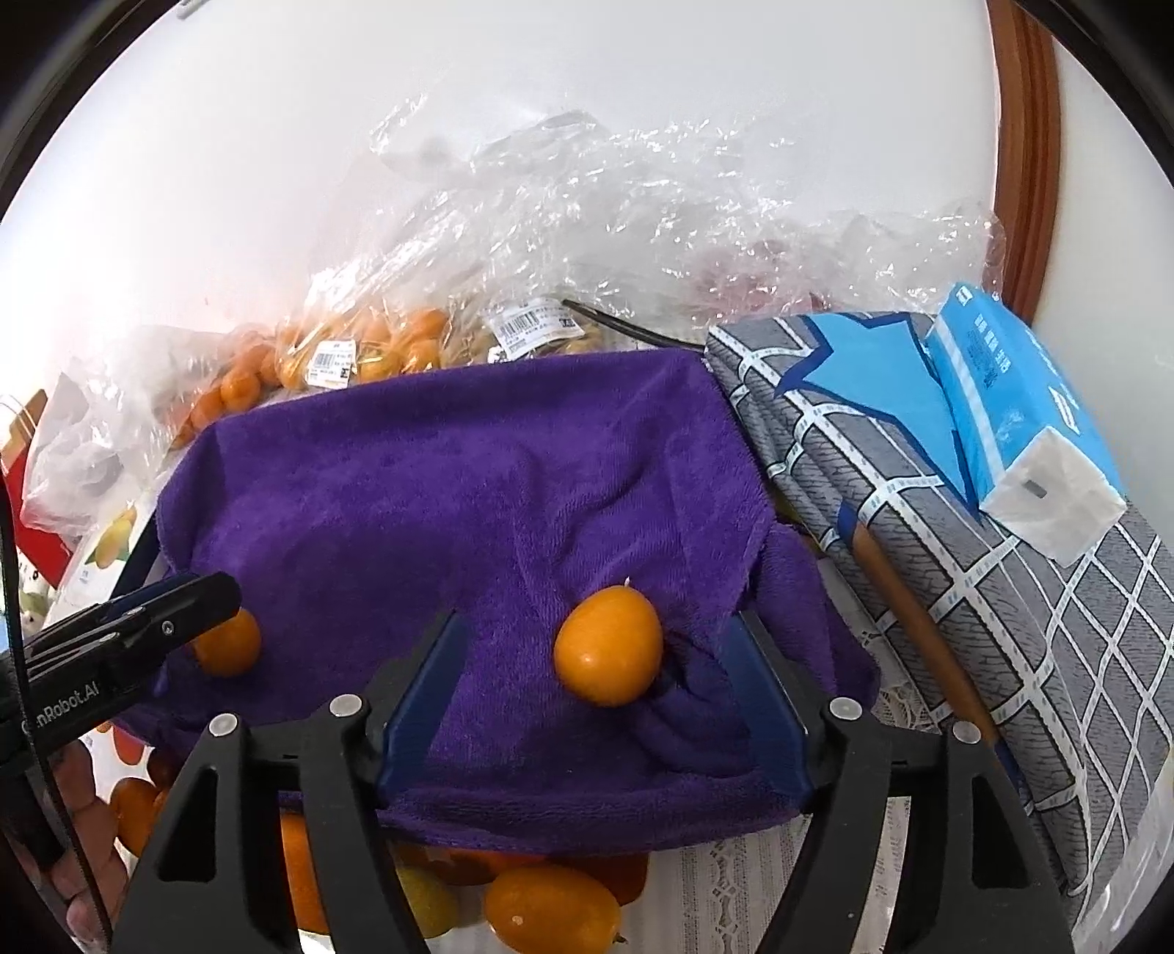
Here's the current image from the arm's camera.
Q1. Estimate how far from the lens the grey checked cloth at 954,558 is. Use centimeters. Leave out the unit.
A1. 11.0

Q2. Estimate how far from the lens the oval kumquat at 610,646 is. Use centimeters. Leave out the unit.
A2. 12.2

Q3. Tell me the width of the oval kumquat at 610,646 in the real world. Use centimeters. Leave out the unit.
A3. 3.2

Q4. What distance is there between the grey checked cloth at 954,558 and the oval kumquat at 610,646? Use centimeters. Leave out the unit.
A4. 11.4

